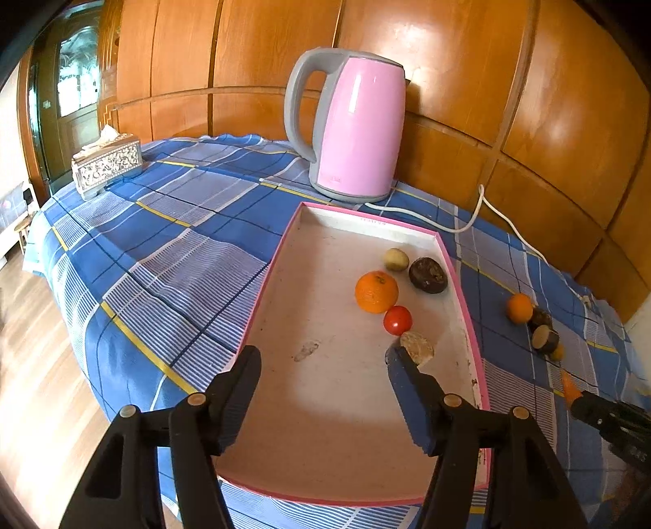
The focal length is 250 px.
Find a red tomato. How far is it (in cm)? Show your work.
Position in the image: (398, 320)
Edges: (384, 329), (410, 312)
Apparent span = √((410 − 384)² + (329 − 312)²) = 31 px
Real span ≈ 2.6 cm
Depth = focal length × real span / apparent span = 250 × 2.6 / 31 = 21.0 cm
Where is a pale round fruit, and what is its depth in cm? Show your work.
Position in the image: (396, 259)
Edges: (383, 256), (409, 264)
Apparent span = √((409 − 383)² + (264 − 256)²) = 27 px
Real span ≈ 3.1 cm
Depth = focal length × real span / apparent span = 250 × 3.1 / 27 = 28.7 cm
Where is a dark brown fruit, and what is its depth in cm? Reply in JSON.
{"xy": [428, 275], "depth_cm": 25.5}
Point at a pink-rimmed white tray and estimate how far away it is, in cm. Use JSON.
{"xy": [277, 261], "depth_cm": 23.3}
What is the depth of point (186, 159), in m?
0.479
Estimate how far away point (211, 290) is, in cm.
22.5
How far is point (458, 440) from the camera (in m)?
0.053
